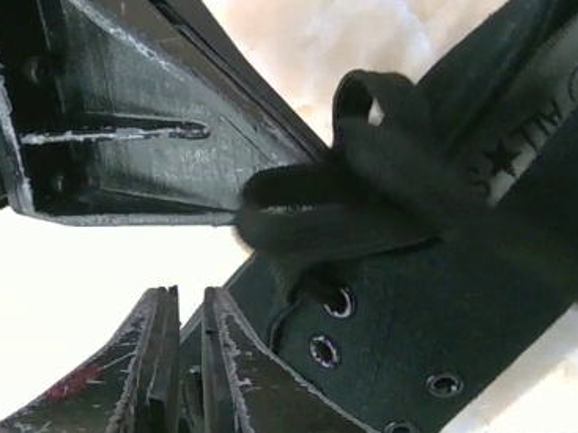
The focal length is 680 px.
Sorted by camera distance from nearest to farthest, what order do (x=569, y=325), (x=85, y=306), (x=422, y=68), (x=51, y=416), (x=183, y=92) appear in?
1. (x=51, y=416)
2. (x=183, y=92)
3. (x=569, y=325)
4. (x=422, y=68)
5. (x=85, y=306)

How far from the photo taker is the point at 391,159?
0.468 ft

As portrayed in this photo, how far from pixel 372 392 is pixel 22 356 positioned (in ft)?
0.93

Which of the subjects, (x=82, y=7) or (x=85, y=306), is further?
(x=85, y=306)

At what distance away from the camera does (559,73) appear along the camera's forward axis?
14.0 cm

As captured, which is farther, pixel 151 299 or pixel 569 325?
pixel 569 325

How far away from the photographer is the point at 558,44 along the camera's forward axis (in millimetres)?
137

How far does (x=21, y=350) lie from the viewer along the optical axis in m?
0.39

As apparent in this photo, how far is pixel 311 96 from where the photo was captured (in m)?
0.25

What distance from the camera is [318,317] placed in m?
0.17

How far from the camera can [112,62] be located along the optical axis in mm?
157

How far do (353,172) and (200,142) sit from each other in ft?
0.12

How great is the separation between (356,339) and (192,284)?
0.13 metres

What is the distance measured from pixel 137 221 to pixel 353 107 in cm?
5.9

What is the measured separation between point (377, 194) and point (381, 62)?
8.9cm

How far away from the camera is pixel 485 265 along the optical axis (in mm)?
150

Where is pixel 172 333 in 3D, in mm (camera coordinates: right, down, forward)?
(-21, 21, 119)

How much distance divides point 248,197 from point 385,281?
0.04m

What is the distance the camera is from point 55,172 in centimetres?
17.0

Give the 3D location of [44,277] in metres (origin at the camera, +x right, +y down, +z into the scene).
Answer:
(-0.139, 0.035, 0.375)

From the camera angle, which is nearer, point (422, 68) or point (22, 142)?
point (22, 142)

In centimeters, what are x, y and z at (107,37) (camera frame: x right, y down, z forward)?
(-4.2, -4.2, 15.4)

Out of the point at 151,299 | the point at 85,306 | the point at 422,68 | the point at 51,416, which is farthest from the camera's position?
the point at 85,306
